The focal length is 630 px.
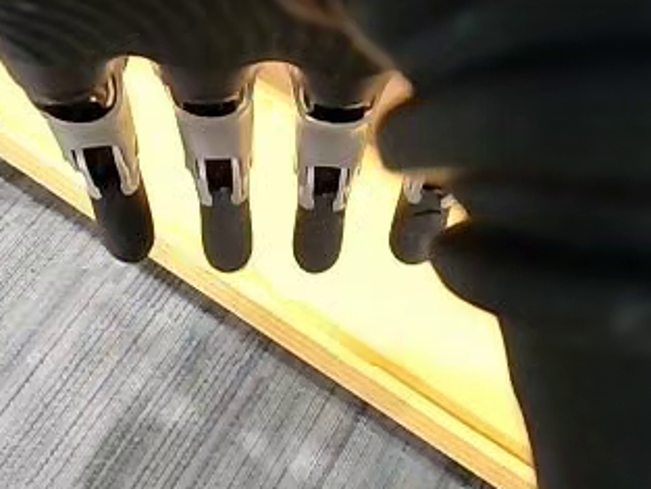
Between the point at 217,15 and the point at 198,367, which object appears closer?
the point at 217,15

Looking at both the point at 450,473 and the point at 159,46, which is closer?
the point at 159,46

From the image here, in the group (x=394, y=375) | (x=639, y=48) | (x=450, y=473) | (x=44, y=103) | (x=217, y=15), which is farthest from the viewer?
(x=450, y=473)

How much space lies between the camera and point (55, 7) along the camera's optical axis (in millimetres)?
81

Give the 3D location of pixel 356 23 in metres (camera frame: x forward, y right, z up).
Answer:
(0.069, 0.003, 0.022)

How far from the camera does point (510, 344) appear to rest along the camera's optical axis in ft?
0.200

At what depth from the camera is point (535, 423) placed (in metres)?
0.060

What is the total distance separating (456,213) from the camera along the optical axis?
13.6 centimetres

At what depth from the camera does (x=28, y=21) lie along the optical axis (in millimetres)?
84

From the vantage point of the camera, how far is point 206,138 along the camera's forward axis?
0.429 feet

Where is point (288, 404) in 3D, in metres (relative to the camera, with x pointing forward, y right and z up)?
(0.590, -0.035, -0.154)

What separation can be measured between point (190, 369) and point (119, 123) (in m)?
0.494

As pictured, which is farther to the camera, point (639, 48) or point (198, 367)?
point (198, 367)

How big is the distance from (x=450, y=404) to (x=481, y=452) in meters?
0.038

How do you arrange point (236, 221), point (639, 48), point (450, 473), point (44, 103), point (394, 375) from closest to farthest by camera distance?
point (639, 48) < point (44, 103) < point (236, 221) < point (394, 375) < point (450, 473)

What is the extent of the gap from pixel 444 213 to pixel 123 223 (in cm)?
7.6

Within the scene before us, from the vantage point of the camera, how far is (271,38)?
88 mm

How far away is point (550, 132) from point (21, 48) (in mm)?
74

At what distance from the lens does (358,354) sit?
40.2 cm

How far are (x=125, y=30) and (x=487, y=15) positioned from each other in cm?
5.1

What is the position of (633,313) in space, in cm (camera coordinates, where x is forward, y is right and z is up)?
(4.8, 2.3, -0.5)

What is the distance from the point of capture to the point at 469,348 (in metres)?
0.409

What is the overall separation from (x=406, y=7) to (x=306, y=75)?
53mm
